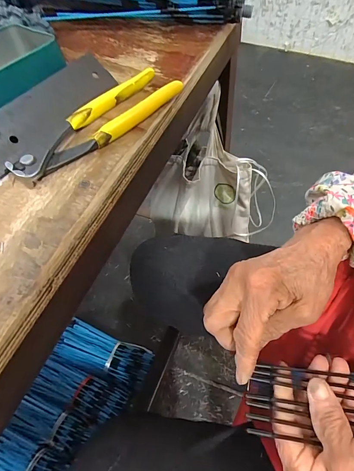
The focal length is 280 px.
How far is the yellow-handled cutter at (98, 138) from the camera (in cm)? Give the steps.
Edges: (23, 180), (175, 79)
Physical size across the view ≈ 15.8 cm
Size in the image = √((175 - 23)² + (180 - 79)²) = 182 px
Depth = focal length × physical size / size in the image = 280 × 15.8 / 182 = 24.3 cm
